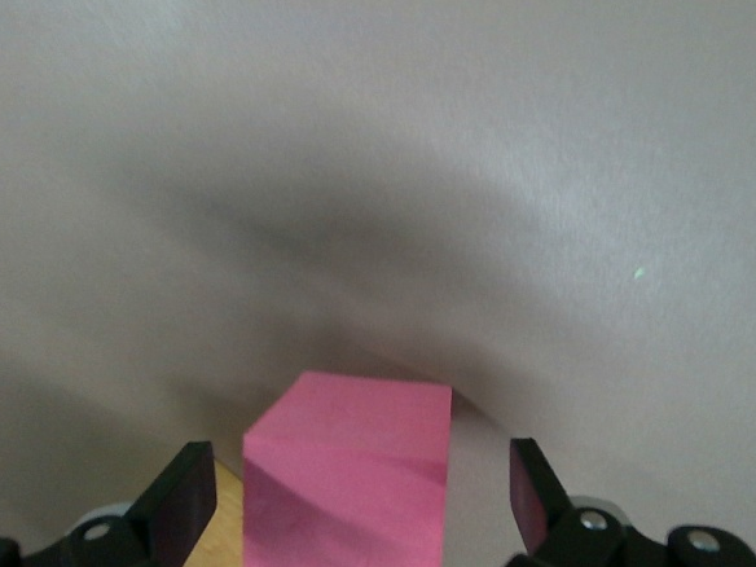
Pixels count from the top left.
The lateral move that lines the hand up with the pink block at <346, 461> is 0.3 centimeters left.
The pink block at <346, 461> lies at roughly 13.4 centimeters from the camera.
